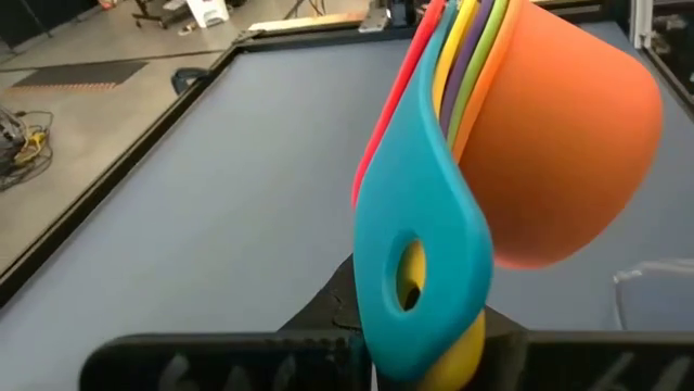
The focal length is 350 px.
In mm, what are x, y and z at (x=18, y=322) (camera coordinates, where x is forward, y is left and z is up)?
(350, 333, -124)

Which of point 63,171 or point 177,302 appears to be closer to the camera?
point 177,302

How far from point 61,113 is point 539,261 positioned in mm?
3525

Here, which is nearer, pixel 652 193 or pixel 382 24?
pixel 652 193

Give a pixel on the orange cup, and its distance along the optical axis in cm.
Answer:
(574, 141), 9.1 cm

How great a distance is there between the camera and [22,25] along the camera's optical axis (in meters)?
3.385

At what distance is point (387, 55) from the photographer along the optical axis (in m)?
0.655

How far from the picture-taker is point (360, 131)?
49.4 cm

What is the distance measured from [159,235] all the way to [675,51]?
2.610ft

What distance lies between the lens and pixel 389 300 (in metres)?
0.062

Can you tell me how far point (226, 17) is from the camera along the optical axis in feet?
11.903

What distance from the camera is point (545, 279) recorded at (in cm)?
29.9

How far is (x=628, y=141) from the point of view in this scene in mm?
93

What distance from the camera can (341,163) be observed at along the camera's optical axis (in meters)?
0.451

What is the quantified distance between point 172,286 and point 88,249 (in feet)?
0.475

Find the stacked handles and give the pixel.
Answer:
(418,325)

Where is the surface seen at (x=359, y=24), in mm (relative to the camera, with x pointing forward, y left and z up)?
(733, -20, 365)

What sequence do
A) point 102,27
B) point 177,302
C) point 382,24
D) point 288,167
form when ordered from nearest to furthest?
1. point 177,302
2. point 288,167
3. point 382,24
4. point 102,27
